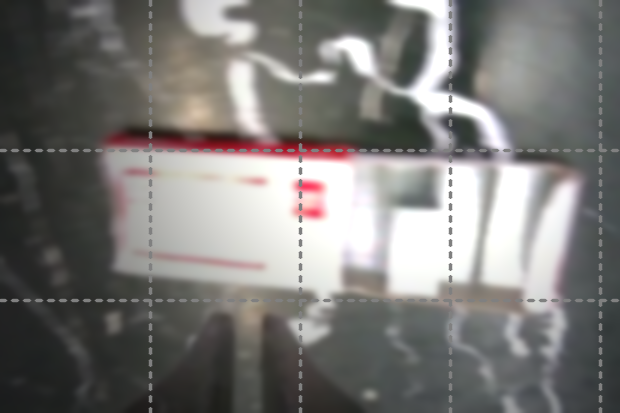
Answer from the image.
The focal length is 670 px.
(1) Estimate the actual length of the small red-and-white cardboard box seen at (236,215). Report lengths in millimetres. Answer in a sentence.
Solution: End to end, the small red-and-white cardboard box seen at (236,215) spans about 126 mm.
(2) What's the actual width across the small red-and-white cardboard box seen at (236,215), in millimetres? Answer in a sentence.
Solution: For the small red-and-white cardboard box seen at (236,215), the width is 41 mm.
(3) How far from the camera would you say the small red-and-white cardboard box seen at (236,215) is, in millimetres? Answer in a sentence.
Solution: From the viewpoint of this photo, the small red-and-white cardboard box seen at (236,215) is 184 mm away.
